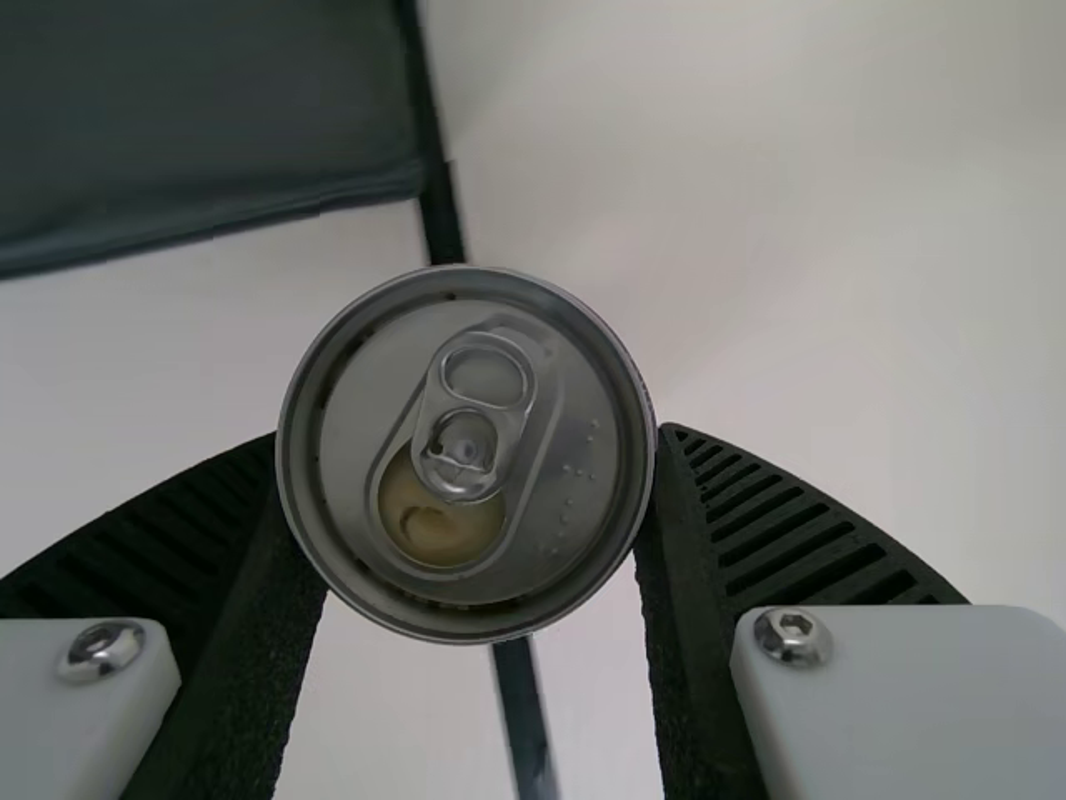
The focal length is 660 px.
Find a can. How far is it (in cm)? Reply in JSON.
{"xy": [463, 454], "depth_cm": 9.4}
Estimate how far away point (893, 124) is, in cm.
27.6
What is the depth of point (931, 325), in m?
0.271
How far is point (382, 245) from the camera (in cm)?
28.8
